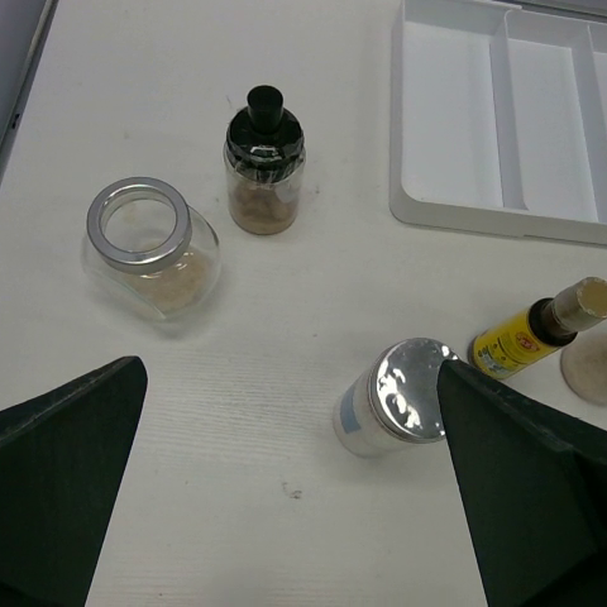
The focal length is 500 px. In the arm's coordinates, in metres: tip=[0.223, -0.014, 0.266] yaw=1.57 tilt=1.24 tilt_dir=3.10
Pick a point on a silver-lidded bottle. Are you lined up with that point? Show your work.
Silver-lidded bottle: pixel (388, 411)
Where the gripper would land, going straight down: (263, 446)
Error right in the image ≈ 0.062 m
Error up in the image ≈ 0.006 m
Image right, in the arm's axes = (cos(yaw), sin(yaw)) = (cos(1.57), sin(1.57)) = (0.001, 1.000)
Image up, in the arm's axes = (-sin(yaw), cos(yaw)) = (-1.000, 0.001)
Move = error right × image right + error up × image up = 0.062 × (0.001, 1.000) + 0.006 × (-1.000, 0.001) = (-0.006, 0.062) m
Target = tip + move = (0.223, -0.014) + (-0.006, 0.062) = (0.217, 0.048) m
Length of the move = √((-0.006)² + 0.062²) = 0.062 m
Lined up (within 0.02 m)? 0.062 ≥ 0.02, so no
